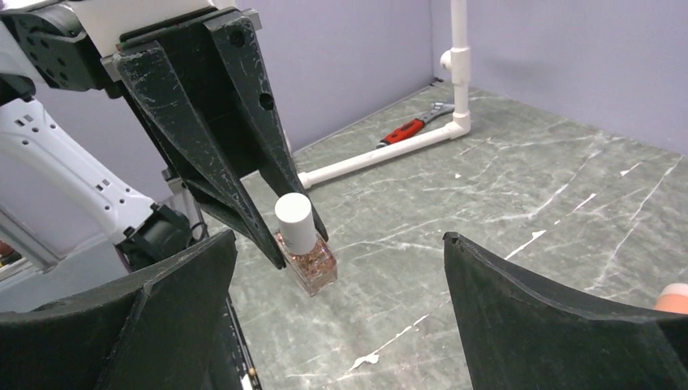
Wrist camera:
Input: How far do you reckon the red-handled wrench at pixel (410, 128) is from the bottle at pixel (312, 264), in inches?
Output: ~25.0 inches
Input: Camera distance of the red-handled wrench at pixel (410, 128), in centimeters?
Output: ~76.7 centimeters
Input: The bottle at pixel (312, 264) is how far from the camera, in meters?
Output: ~0.175 meters
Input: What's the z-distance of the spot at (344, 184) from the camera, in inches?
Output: ~27.3 inches
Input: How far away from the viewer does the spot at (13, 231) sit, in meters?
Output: ~0.644 meters
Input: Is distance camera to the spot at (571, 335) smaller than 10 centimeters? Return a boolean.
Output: true
